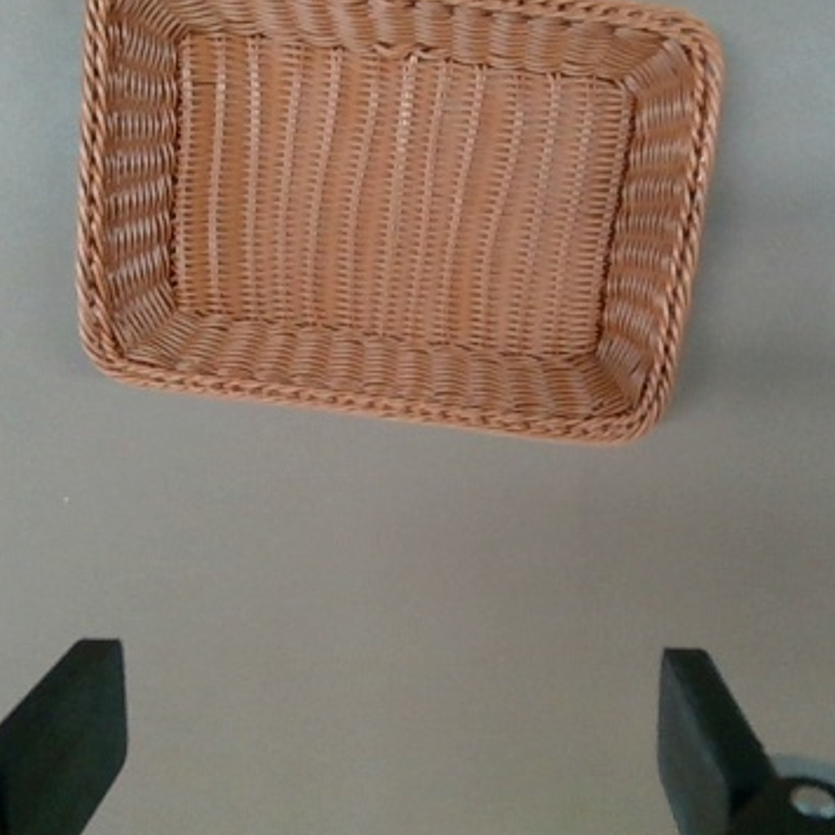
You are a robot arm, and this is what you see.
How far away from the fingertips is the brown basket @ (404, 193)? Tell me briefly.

That's about 43.0 cm.

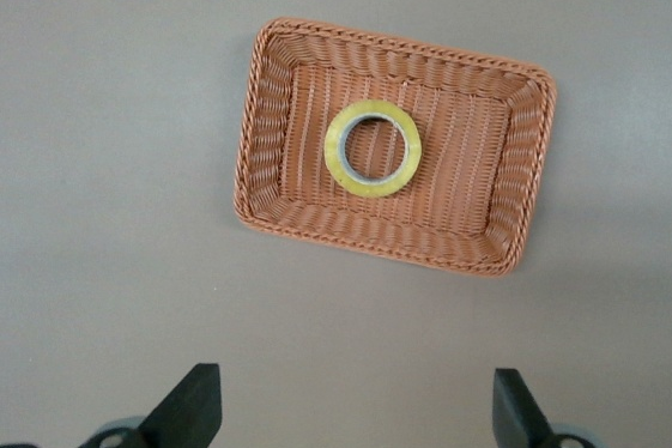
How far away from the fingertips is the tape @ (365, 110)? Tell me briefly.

That's about 42.2 cm.

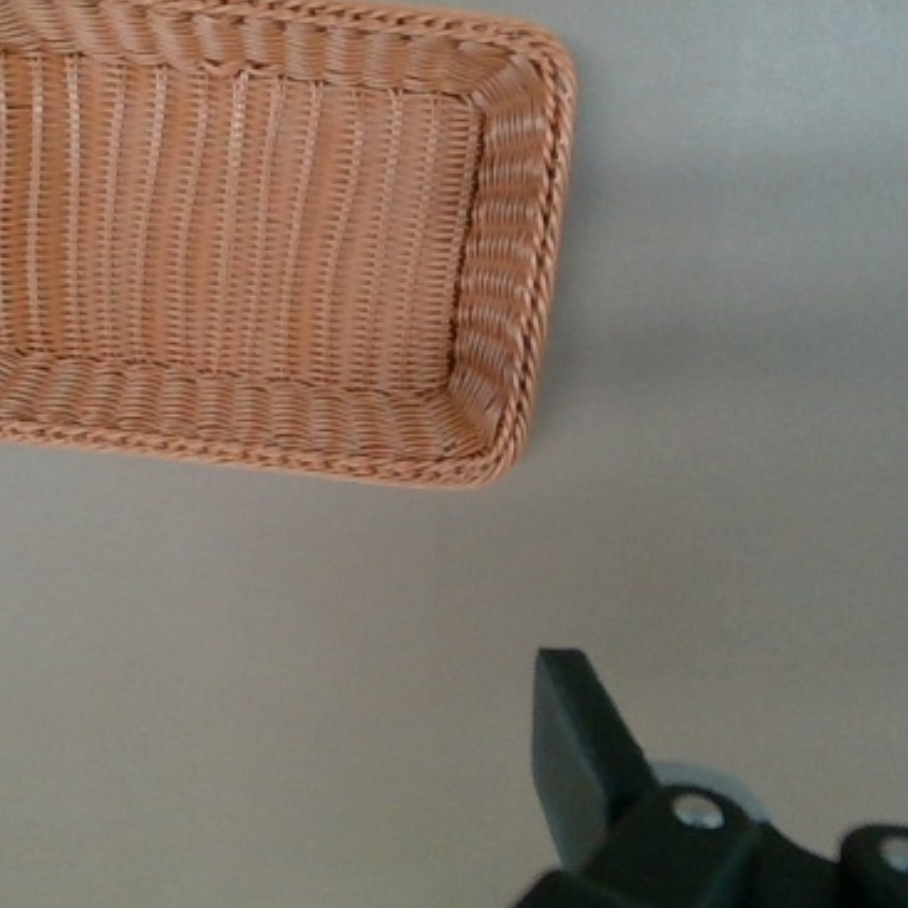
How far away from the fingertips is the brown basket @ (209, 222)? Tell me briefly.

That's about 41.2 cm.

